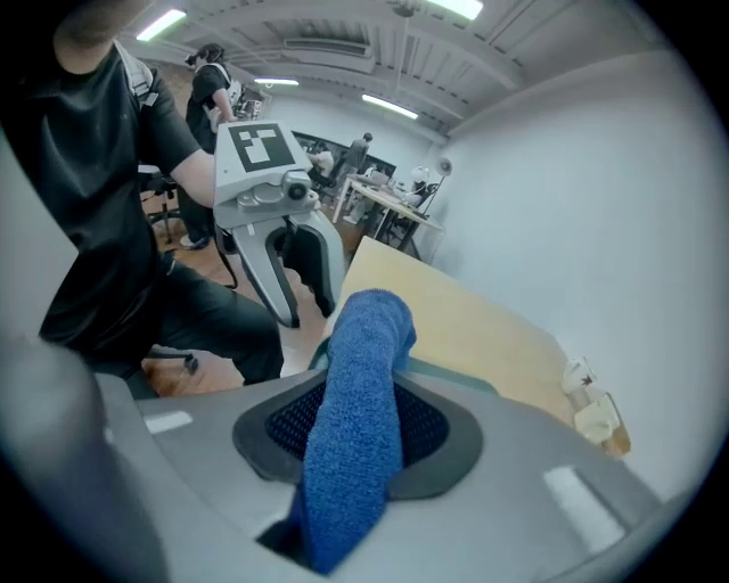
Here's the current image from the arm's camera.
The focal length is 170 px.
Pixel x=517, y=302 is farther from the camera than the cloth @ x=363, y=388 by 78.2cm.
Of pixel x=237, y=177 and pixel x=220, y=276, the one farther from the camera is pixel x=220, y=276.
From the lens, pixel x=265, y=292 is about 12.3cm away.
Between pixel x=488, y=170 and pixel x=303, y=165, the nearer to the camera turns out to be pixel x=303, y=165.
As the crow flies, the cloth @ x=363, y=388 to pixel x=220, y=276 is 143.6cm.
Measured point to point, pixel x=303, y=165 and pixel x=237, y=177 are 6.1cm apart.
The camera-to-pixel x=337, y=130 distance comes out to 350.6cm.
